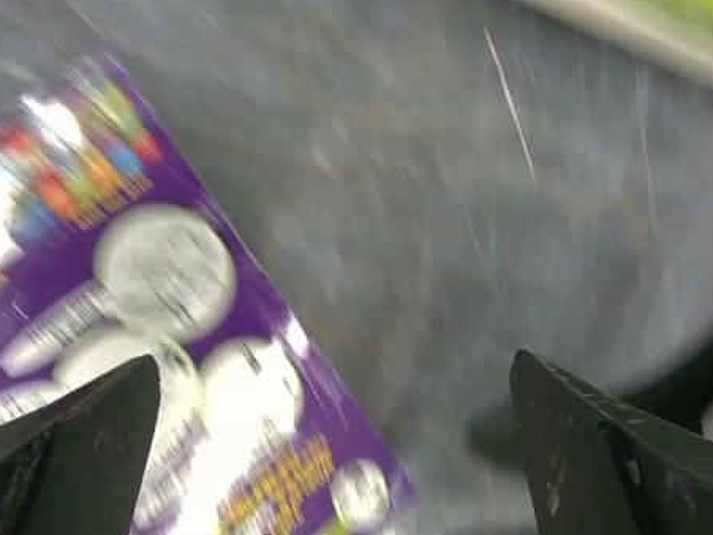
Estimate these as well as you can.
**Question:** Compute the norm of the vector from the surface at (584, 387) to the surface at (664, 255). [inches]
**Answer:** Roughly 10.1in in a straight line.

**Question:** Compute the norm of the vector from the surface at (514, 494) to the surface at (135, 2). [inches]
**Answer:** Roughly 10.7in in a straight line.

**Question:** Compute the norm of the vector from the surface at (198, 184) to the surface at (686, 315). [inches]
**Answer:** Roughly 11.2in in a straight line.

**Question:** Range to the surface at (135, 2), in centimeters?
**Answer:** The depth is 22.3cm.

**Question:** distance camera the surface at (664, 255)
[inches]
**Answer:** About 13.5in.

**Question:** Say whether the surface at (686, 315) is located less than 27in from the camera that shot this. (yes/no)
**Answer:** yes

